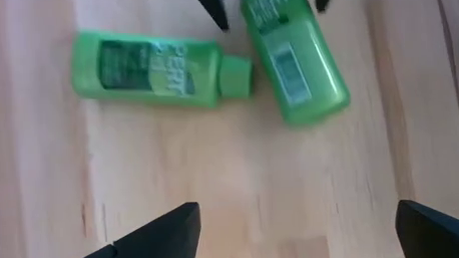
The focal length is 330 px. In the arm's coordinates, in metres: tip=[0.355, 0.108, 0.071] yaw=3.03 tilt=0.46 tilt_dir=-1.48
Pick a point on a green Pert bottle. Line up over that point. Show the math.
Green Pert bottle: pixel (311, 89)
Where the gripper would land: (307, 210)
Error right in the image ≈ 0.002 m
Error up in the image ≈ 0.062 m
Image right, in the arm's axes = (cos(yaw), sin(yaw)) = (cos(3.03), sin(3.03)) = (-0.994, 0.111)
Image up, in the arm's axes = (-sin(yaw), cos(yaw)) = (-0.111, -0.994)
Move = error right · image right + error up · image up = 0.002 · (-0.994, 0.111) + 0.062 · (-0.111, -0.994) = (-0.009, -0.061) m
Target = tip + move = (0.355, 0.108) + (-0.009, -0.061) = (0.346, 0.047) m
Distance to move = √((-0.009)² + (-0.061)²) = 0.062 m
Already lined up (within 0.02 m)? 0.062 ≥ 0.02, so no
